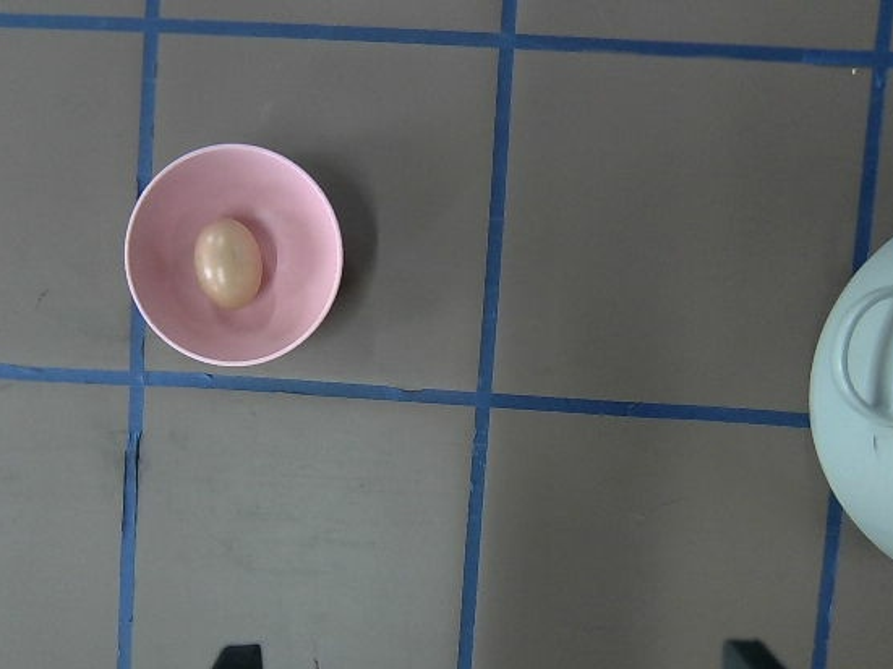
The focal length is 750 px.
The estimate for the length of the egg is 0.059 m.
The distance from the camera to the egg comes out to 0.480 m.
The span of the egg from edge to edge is 0.042 m.
